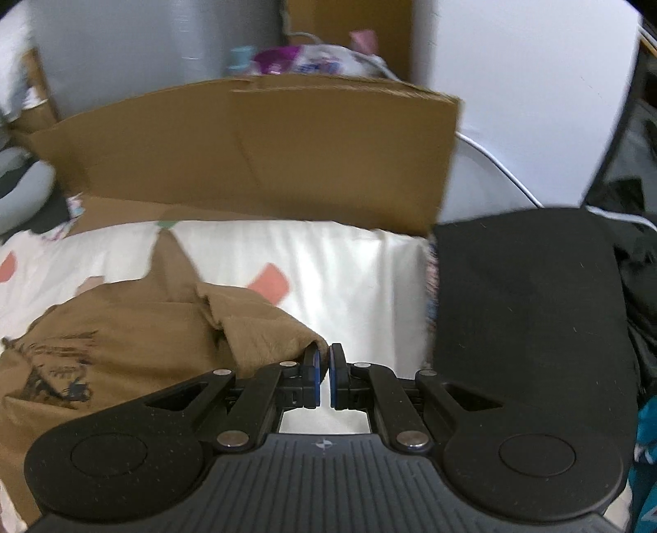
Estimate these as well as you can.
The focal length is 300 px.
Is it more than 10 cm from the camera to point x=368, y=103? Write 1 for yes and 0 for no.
1

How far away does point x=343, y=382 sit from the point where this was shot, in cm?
Point x=343, y=382 appears at a camera distance of 9.2 cm.

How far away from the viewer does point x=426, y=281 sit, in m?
The estimated depth of point x=426, y=281 from the camera is 0.317 m.

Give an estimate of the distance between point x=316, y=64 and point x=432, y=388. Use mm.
The distance of point x=316, y=64 from point x=432, y=388 is about 374 mm.

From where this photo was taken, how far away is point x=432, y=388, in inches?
The estimated depth of point x=432, y=388 from the camera is 3.0 in.

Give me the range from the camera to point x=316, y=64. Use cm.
The range from the camera to point x=316, y=64 is 30.7 cm.

